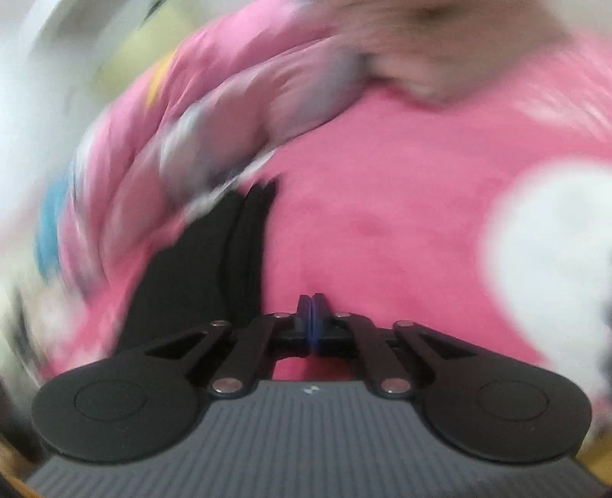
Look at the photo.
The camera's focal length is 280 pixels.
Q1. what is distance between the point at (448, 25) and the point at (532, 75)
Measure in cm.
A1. Around 10.0 centimeters, point to point.

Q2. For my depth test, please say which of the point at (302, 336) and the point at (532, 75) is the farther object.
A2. It would be the point at (532, 75).

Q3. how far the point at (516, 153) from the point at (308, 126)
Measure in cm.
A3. About 35.7 centimeters apart.

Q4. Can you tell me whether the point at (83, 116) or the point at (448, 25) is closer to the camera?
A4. Closer: the point at (448, 25)

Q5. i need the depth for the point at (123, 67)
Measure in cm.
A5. About 171.0 centimeters.

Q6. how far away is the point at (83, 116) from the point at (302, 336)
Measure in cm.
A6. About 255.1 centimeters apart.

